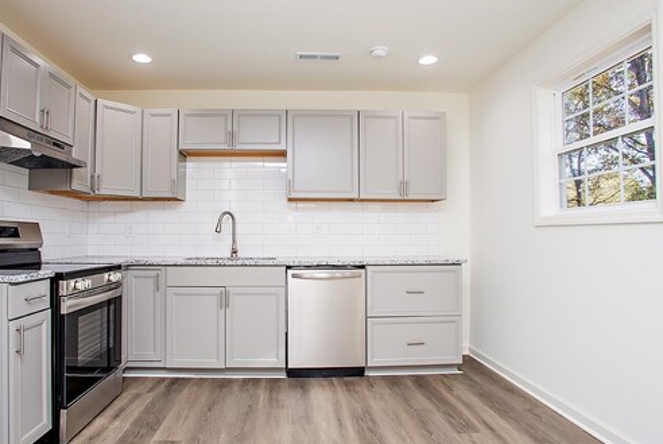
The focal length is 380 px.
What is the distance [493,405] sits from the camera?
2.64m

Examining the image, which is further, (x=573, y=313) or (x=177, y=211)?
(x=177, y=211)

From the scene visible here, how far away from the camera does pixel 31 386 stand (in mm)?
1796

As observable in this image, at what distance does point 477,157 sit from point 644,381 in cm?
225

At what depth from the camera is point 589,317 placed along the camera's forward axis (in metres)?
2.36

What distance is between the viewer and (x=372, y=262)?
317 centimetres

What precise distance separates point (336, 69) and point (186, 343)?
8.43 feet

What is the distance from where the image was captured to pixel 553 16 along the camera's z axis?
2.63m

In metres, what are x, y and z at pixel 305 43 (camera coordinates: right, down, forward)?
(-0.20, -1.31, 2.85)

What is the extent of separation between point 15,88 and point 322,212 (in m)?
2.47

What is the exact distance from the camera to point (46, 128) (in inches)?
93.5

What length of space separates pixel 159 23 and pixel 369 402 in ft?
9.65

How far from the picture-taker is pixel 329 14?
250cm

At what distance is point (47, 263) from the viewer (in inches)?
102

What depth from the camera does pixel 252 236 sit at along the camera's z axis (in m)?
3.64

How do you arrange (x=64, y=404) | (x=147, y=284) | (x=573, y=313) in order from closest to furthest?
(x=64, y=404) → (x=573, y=313) → (x=147, y=284)

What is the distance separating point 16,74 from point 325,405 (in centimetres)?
277

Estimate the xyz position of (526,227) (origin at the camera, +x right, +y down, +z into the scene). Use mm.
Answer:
(1445, 44, 2978)

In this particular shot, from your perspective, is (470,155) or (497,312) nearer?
(497,312)

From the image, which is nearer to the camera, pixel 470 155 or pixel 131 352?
pixel 131 352

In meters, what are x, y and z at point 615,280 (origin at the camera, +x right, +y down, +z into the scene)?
(1.53, 0.32, 2.19)

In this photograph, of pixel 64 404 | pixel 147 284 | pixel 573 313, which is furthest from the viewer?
pixel 147 284

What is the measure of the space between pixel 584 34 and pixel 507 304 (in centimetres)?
195
